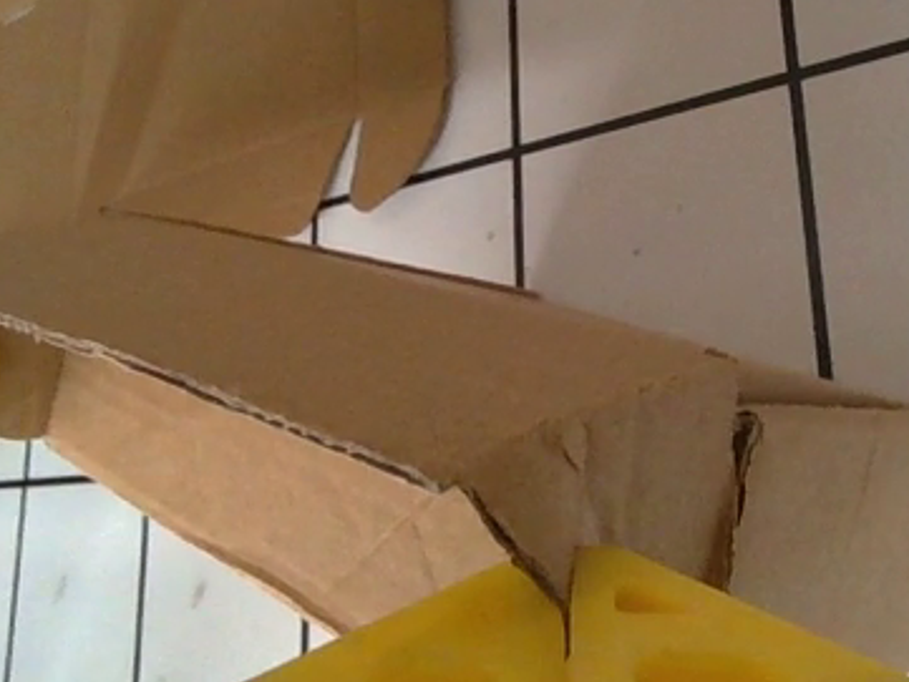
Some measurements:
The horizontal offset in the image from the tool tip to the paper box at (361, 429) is 0.018 m left.
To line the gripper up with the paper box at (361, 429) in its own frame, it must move 0.018 m up.
